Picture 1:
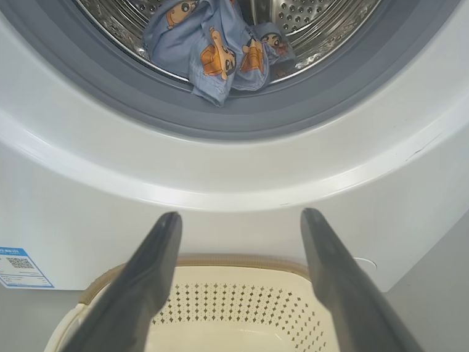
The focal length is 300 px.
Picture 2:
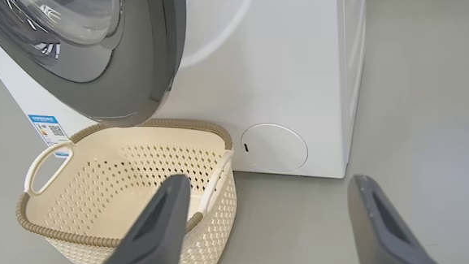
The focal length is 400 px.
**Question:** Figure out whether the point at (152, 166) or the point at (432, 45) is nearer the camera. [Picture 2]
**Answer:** The point at (152, 166) is nearer.

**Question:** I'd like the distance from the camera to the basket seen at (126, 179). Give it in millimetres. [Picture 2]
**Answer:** 659 millimeters.

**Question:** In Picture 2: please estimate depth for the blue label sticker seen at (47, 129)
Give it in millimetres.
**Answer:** The depth is 708 millimeters.

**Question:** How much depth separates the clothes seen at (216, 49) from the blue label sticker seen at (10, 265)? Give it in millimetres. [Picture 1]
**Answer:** The blue label sticker seen at (10, 265) is 100 millimeters farther back.

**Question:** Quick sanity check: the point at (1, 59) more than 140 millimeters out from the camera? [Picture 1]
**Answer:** yes

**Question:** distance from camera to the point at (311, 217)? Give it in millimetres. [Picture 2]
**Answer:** Close to 554 millimeters.

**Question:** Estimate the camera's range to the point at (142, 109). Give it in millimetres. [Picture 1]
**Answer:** Somewhere near 232 millimeters.

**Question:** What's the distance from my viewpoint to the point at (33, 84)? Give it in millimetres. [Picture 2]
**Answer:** Approximately 638 millimeters.

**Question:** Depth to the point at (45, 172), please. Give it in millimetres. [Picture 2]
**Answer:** 763 millimeters, roughly.

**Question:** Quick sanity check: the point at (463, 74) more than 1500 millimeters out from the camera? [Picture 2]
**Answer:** no

